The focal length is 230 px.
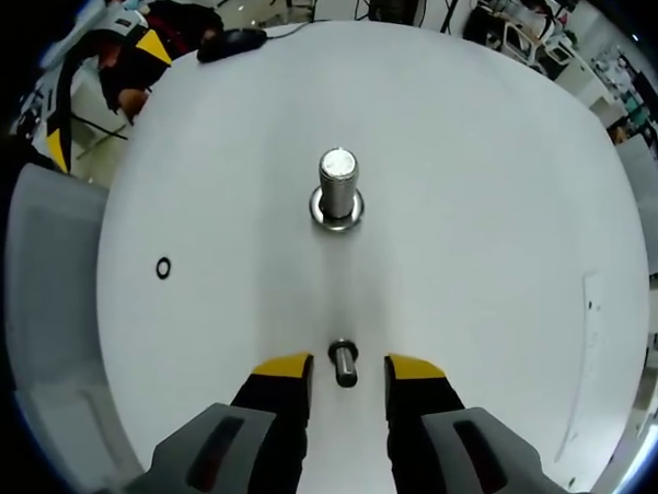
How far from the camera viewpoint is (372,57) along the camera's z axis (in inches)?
8.36

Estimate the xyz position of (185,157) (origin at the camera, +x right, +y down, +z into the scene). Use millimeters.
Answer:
(-140, -88, 184)

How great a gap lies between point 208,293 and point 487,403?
245 millimetres

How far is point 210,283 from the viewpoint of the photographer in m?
0.157

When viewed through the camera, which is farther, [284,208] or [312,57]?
[312,57]

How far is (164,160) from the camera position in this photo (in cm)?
18.5

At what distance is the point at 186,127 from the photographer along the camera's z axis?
194 millimetres

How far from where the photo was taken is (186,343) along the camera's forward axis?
0.146 m

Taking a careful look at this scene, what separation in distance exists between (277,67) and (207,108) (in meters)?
0.094

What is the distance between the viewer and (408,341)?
0.475 ft

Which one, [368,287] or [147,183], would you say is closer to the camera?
[368,287]

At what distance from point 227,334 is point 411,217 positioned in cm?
16.0

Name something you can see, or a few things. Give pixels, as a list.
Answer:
- small bolt (344, 359)

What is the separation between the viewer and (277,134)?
18.4 cm

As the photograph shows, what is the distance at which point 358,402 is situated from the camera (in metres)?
0.136

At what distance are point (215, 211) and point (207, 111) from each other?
131 millimetres

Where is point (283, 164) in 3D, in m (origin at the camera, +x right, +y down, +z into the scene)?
(-0.037, -0.066, 0.177)
